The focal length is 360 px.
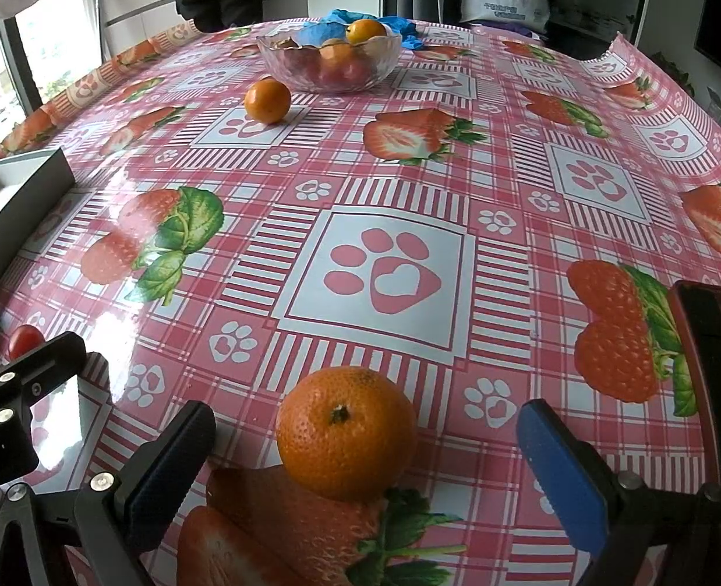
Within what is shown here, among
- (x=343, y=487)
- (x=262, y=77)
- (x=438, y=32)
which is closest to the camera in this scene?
(x=343, y=487)

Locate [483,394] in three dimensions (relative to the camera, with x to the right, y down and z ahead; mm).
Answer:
(43, 35, 117)

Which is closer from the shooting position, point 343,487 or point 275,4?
point 343,487

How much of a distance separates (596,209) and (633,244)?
32 millimetres

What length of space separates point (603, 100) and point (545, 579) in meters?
0.47

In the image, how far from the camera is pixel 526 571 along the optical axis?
78mm

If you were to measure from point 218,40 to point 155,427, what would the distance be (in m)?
0.65

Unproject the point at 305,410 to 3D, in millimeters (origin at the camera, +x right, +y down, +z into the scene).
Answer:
(-14, 30, 87)

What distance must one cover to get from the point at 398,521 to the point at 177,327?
11.2 cm

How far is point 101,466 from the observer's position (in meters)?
0.10

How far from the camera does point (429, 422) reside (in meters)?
0.11

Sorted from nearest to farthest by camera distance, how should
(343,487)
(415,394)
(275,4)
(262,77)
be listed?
1. (343,487)
2. (415,394)
3. (262,77)
4. (275,4)

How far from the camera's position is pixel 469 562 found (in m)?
0.08

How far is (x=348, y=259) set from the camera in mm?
155

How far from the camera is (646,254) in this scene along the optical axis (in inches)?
6.27

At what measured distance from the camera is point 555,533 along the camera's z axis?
0.09m

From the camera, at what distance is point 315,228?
16.9 centimetres

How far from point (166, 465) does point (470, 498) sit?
0.09 m

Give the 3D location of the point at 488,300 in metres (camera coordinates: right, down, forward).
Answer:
(0.053, 0.003, 0.141)

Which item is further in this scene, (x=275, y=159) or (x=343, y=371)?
(x=275, y=159)

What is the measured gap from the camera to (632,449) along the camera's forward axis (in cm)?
9.8

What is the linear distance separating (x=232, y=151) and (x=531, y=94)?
28.8 cm
